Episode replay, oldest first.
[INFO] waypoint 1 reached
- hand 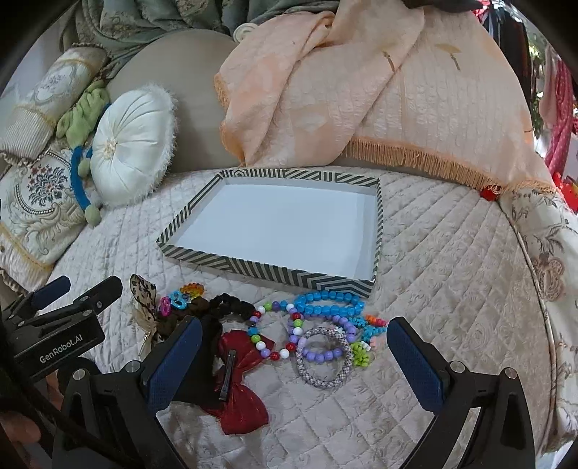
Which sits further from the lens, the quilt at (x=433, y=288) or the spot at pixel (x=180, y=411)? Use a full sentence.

Of the spot at pixel (x=180, y=411) and the quilt at (x=433, y=288), the one sitting further away is the quilt at (x=433, y=288).

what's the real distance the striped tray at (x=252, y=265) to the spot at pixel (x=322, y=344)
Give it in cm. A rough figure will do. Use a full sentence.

The actual distance between the striped tray at (x=252, y=265) and the spot at pixel (x=322, y=344) is close to 12 cm.

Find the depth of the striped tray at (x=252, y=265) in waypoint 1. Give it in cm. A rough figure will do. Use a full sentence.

The distance between the camera and the striped tray at (x=252, y=265) in waypoint 1 comes out to 26 cm.

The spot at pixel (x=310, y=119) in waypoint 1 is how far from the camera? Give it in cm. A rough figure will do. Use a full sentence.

The distance between the lens and the spot at pixel (x=310, y=119) in waypoint 1 is 41 cm.

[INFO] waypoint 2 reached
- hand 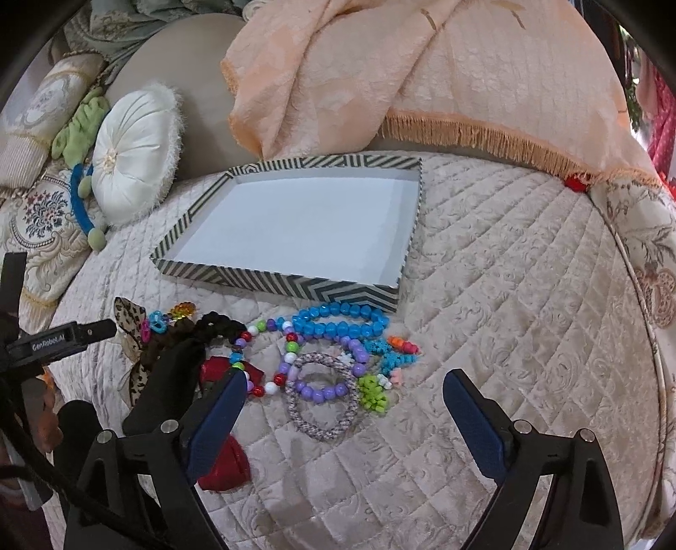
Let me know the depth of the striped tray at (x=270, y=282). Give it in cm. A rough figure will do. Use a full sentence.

The estimated depth of the striped tray at (x=270, y=282) from the camera is 23 cm.

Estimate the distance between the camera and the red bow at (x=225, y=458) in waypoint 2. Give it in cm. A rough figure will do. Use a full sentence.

The image puts the red bow at (x=225, y=458) in waypoint 2 at a depth of 15 cm.

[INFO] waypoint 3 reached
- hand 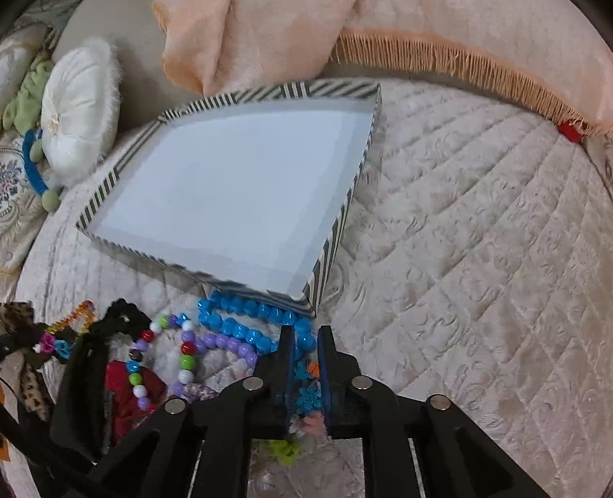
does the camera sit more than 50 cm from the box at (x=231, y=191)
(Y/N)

N

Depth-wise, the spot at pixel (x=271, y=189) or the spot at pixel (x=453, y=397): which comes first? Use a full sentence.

Between the spot at pixel (x=271, y=189) and the spot at pixel (x=453, y=397), the one more in the foreground is the spot at pixel (x=453, y=397).

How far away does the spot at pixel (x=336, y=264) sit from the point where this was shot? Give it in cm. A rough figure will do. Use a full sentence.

The camera is separated from the spot at pixel (x=336, y=264) by 16 cm.

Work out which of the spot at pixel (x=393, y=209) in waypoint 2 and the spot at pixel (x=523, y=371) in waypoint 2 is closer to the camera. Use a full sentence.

Depth-wise, of the spot at pixel (x=393, y=209) in waypoint 2 and the spot at pixel (x=523, y=371) in waypoint 2, the nearer is the spot at pixel (x=523, y=371) in waypoint 2.

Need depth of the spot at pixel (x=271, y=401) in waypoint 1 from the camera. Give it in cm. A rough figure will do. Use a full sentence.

The range from the camera to the spot at pixel (x=271, y=401) in waypoint 1 is 18 cm.

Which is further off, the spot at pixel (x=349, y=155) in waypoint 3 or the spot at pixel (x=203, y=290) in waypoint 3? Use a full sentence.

Ranking the spot at pixel (x=349, y=155) in waypoint 3 and the spot at pixel (x=203, y=290) in waypoint 3 by depth, the farther comes out as the spot at pixel (x=349, y=155) in waypoint 3.

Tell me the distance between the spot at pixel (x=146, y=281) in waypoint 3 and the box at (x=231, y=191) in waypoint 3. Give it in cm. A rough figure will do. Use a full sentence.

The direct distance between the spot at pixel (x=146, y=281) in waypoint 3 and the box at (x=231, y=191) in waypoint 3 works out to 11 cm.

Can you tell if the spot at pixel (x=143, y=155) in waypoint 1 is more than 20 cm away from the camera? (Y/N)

Y

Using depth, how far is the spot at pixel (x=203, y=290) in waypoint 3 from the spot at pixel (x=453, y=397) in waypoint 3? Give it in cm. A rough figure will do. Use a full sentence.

Between the spot at pixel (x=203, y=290) in waypoint 3 and the spot at pixel (x=453, y=397) in waypoint 3, the distance is 18 cm.

